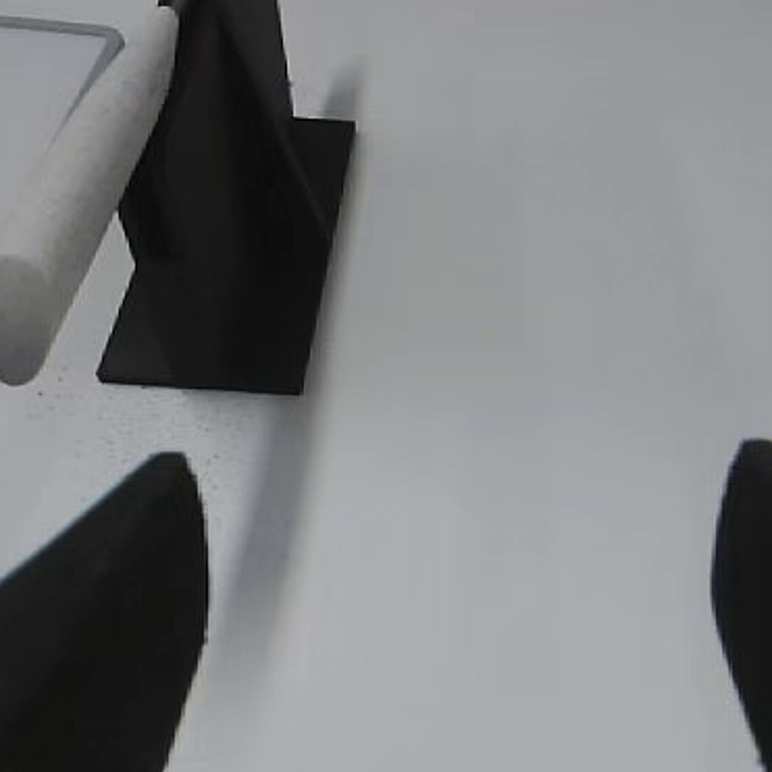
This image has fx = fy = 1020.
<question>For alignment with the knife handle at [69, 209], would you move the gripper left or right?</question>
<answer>left</answer>
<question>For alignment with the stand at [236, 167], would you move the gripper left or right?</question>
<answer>left</answer>
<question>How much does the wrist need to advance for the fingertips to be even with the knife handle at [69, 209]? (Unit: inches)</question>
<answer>5.6</answer>
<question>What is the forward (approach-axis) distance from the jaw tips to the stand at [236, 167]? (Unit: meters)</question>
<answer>0.274</answer>
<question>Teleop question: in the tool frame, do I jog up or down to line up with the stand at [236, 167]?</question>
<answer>down</answer>
